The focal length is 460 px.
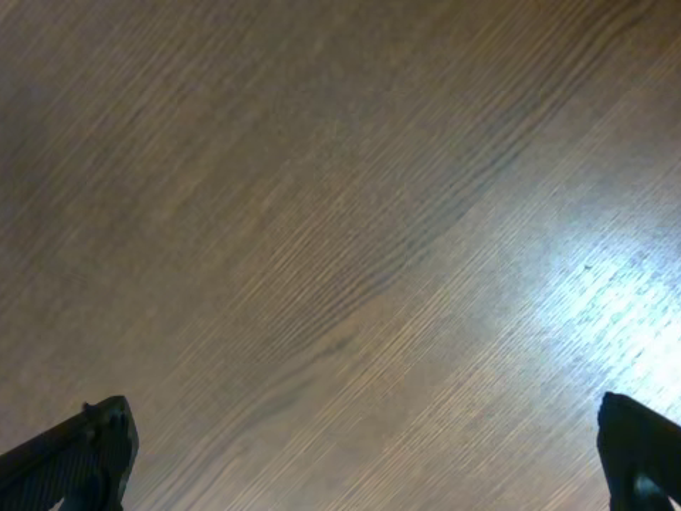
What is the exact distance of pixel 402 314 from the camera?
0.292 metres

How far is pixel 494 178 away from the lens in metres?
0.282

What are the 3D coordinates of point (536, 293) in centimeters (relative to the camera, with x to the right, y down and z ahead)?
(12.7, 2.4, 29.2)

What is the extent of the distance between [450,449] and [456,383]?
0.151 ft

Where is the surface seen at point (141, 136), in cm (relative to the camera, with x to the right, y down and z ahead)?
(-11.7, -7.0, 27.3)

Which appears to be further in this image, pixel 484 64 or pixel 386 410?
pixel 386 410

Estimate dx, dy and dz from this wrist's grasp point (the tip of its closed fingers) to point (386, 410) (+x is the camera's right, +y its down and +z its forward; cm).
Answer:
(2.8, 6.7, 20.5)

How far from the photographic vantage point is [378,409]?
0.983ft

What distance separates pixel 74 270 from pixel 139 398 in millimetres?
89

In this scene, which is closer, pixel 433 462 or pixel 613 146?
pixel 613 146

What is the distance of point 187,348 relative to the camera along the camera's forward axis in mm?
291

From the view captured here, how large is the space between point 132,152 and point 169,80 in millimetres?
48

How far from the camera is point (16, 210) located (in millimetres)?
277

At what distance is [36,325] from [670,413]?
1.373ft

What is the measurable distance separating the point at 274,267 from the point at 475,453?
7.21 inches

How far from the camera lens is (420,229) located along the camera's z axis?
0.285m

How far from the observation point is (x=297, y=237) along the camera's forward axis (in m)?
0.283

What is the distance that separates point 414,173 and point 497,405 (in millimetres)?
162

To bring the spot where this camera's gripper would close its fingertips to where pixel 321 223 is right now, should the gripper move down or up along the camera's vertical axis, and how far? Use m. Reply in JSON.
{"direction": "up", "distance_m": 0.054}

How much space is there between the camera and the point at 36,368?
11.42 inches

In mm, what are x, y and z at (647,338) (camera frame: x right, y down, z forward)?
(205, 55, 298)

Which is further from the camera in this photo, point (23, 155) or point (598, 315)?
point (598, 315)

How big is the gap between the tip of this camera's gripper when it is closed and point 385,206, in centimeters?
20.0

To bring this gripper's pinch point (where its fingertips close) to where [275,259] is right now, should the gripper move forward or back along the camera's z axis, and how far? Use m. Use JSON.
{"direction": "forward", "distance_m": 0.190}

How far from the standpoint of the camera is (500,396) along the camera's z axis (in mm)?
301
